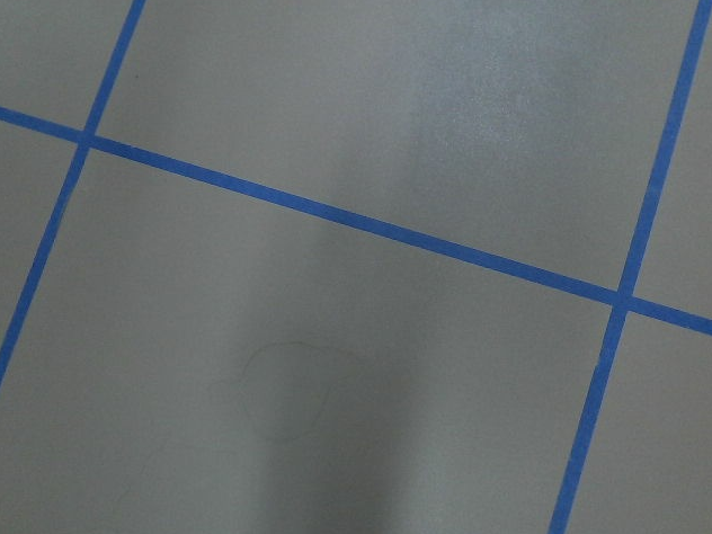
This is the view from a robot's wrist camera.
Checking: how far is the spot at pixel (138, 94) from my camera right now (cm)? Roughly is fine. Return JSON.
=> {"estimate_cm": 39}
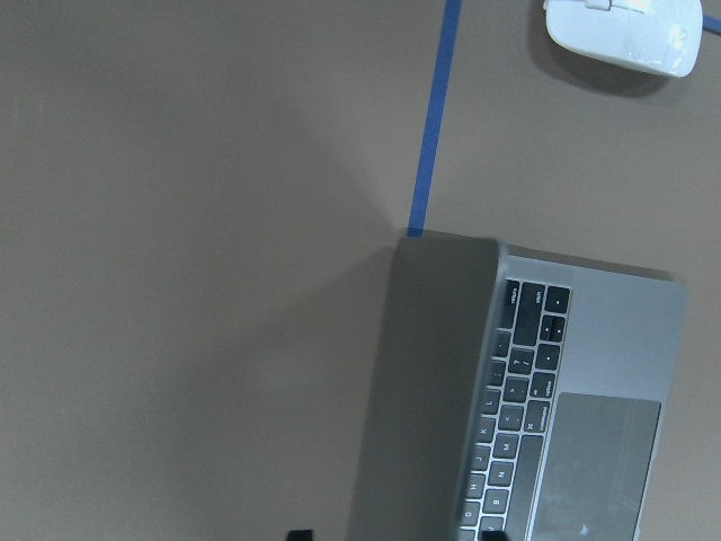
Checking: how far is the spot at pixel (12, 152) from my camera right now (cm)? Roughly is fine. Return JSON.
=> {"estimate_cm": 27}
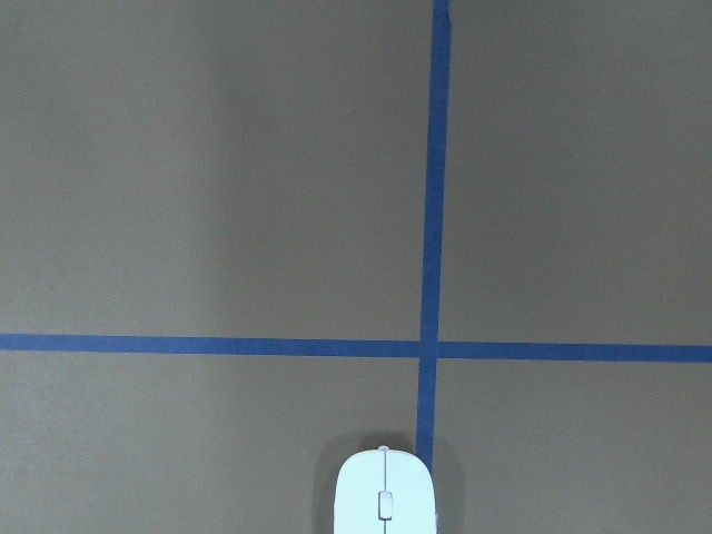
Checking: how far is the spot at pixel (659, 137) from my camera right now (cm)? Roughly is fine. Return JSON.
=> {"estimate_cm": 27}
